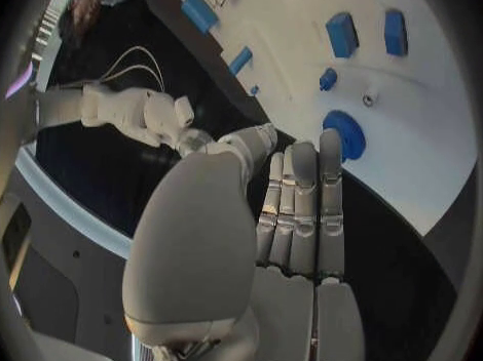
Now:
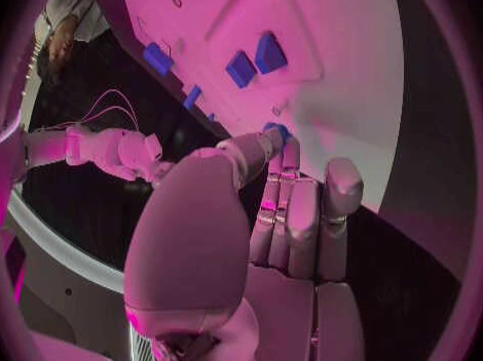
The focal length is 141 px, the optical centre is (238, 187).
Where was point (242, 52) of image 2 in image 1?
[348, 16]
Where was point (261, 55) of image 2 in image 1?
[397, 32]
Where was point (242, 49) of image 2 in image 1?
[349, 13]
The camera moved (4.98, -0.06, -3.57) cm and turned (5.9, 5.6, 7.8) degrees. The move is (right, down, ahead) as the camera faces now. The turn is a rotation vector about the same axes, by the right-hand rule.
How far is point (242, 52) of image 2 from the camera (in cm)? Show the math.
Same point in image 1: (348, 16)
Lens distortion: too large to triangulate
Estimated depth ≈ 9.7 cm
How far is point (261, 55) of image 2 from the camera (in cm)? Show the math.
Same point in image 1: (397, 32)
Lens distortion: too large to triangulate
Estimated depth ≈ 7.1 cm
